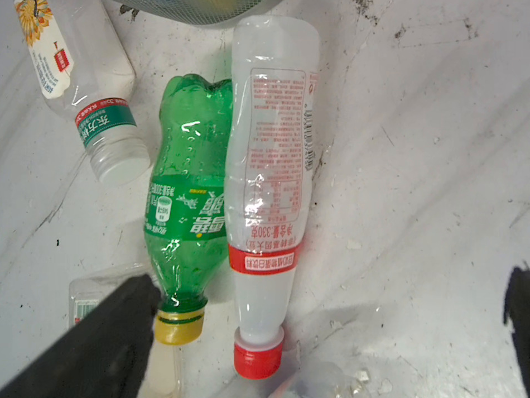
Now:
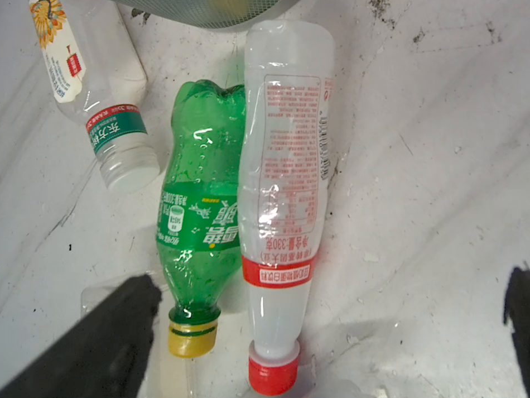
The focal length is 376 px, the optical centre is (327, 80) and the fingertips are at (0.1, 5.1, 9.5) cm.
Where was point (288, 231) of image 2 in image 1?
[273, 220]
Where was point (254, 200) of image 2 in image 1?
[240, 190]
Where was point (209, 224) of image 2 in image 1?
[196, 214]
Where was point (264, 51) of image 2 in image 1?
[250, 45]
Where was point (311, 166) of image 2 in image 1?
[295, 156]
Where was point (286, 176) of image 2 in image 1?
[271, 166]
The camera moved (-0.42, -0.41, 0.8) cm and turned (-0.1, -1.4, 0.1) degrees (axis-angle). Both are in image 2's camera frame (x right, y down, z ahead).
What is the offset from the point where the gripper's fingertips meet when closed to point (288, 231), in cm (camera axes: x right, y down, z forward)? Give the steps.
In image 1: (273, 220)
Lens distortion: small
Without the rotation = (273, 220) rotated by (0.1, 1.4, -0.1) degrees = (283, 219)
Parallax in y = 219 - 231 = -12 px
Pixels from centre = 219 - 80 = 139 px
Depth = (focal length * move down - pixels from centre * move ahead) / parallax = (376 * (-0.41) - 139 * 0.8) / (-12) = (-154.16 - 111.2) / (-12) = -265.36 / (-12) = 22.1 cm
Right of the camera ~ -2.3 cm
Down from the camera ~ 8.3 cm
From the fingertips = (right, down, depth) - fingertips = (-2.3, 8.3, 22.1) - (0.1, 5.1, 9.5) = (-2.4, 3.2, 12.6) cm
Would closing now pinch that exact spot? no
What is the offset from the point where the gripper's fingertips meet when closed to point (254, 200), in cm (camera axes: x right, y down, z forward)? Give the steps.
In image 1: (240, 190)
Lens distortion: small
Without the rotation = (240, 190) rotated by (0.1, 1.4, -0.1) degrees = (250, 189)
Parallax in y = 189 - 200 = -11 px
Pixels from centre = 189 - 80 = 109 px
Depth = (focal length * move down - pixels from centre * move ahead) / parallax = (376 * (-0.41) - 109 * 0.8) / (-11) = (-154.16 - 87.2) / (-11) = -241.36 / (-11) = 21.9 cm
Right of the camera ~ -4.3 cm
Down from the camera ~ 6.5 cm
From the fingertips = (right, down, depth) - fingertips = (-4.3, 6.5, 21.9) - (0.1, 5.1, 9.5) = (-4.4, 1.4, 12.4) cm
Would closing now pinch that exact spot? no
